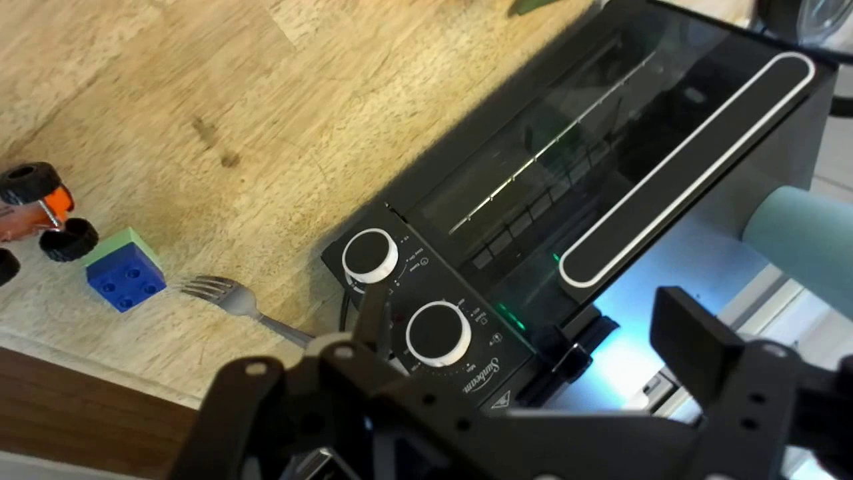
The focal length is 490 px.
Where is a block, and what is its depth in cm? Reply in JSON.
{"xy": [127, 273], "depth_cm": 31.3}
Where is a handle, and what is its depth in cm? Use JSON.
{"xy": [686, 169], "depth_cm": 29.4}
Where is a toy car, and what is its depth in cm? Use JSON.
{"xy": [40, 207], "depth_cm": 28.3}
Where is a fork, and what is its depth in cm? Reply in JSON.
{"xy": [240, 303], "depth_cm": 41.4}
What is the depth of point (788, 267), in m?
0.365
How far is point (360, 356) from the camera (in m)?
0.114
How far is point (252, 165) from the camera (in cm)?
36.2
